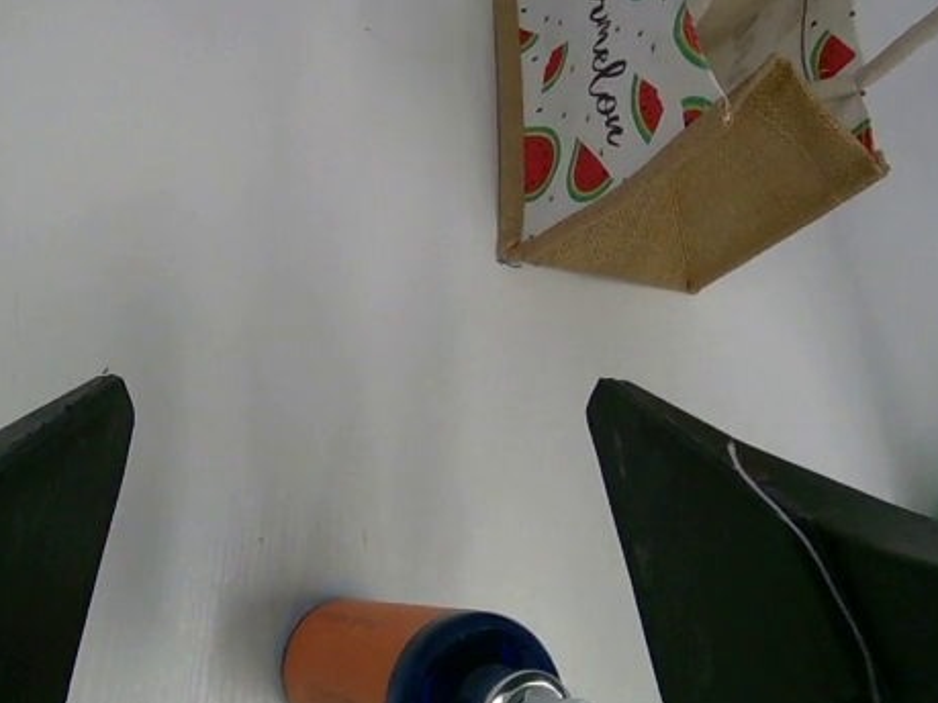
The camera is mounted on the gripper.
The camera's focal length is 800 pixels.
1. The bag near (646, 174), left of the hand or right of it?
right
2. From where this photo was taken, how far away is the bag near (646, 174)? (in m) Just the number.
0.347
